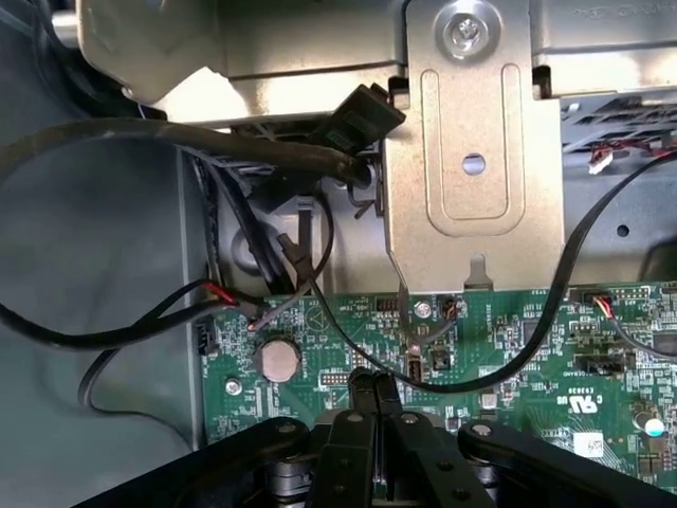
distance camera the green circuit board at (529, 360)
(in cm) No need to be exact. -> The green circuit board at (529, 360) sits about 18 cm away.
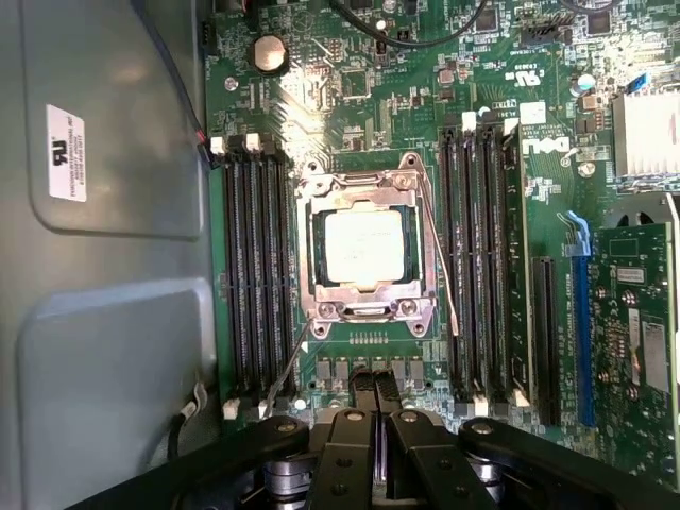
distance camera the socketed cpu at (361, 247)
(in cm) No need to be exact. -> The socketed cpu at (361, 247) sits about 23 cm away.
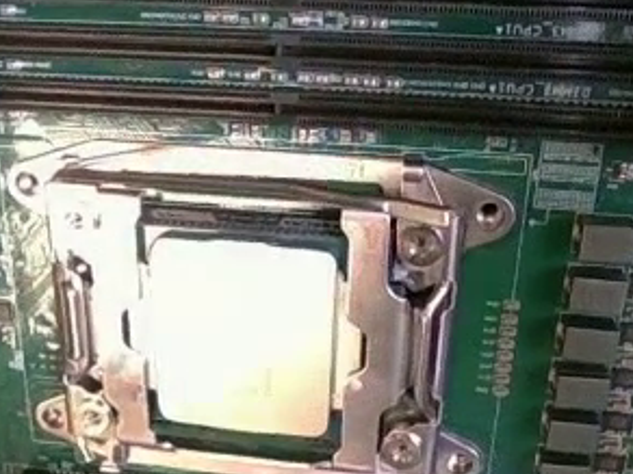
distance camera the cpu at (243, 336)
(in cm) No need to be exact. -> The cpu at (243, 336) sits about 17 cm away.
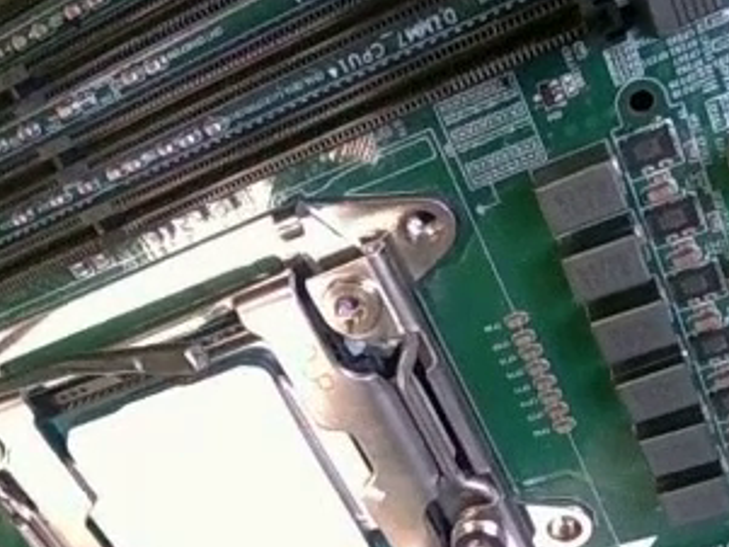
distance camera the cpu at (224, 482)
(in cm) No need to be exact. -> The cpu at (224, 482) sits about 15 cm away.
